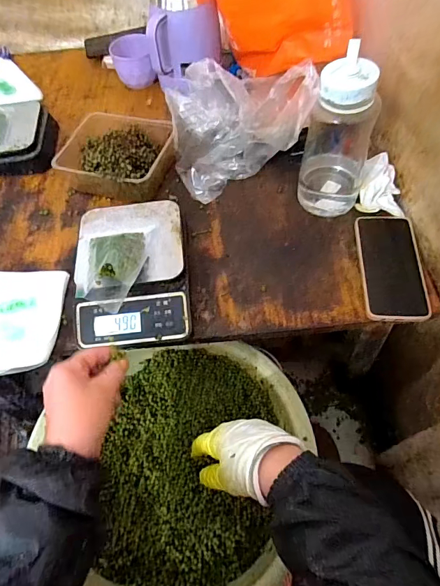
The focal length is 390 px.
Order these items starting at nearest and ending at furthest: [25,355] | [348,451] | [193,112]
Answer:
[25,355]
[193,112]
[348,451]

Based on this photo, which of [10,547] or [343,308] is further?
[343,308]

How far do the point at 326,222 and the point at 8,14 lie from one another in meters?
0.862

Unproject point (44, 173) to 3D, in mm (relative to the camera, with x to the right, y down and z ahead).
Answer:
(-313, -213, 697)

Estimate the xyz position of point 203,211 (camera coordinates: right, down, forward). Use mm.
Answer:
(-26, -132, 628)

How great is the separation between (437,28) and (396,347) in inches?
18.17

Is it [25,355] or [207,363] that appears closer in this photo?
[25,355]

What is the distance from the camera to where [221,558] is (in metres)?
0.510

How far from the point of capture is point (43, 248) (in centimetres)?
61.1

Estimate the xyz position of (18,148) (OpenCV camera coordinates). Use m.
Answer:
(-0.347, -0.249, 0.673)

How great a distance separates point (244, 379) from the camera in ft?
1.995

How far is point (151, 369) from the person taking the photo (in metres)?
0.624

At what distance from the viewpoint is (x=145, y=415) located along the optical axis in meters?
0.598

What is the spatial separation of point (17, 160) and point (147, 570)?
2.179 feet

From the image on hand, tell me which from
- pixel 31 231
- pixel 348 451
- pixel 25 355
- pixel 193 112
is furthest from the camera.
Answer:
pixel 348 451

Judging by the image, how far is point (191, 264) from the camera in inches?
22.64

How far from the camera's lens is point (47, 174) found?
2.276 ft

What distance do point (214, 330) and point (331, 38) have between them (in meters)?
0.531

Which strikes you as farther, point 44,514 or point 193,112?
point 193,112

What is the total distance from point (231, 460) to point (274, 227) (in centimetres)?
35.7

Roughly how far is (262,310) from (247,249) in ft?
0.359

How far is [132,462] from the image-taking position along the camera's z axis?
0.569m

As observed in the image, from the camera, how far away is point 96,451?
0.342 m
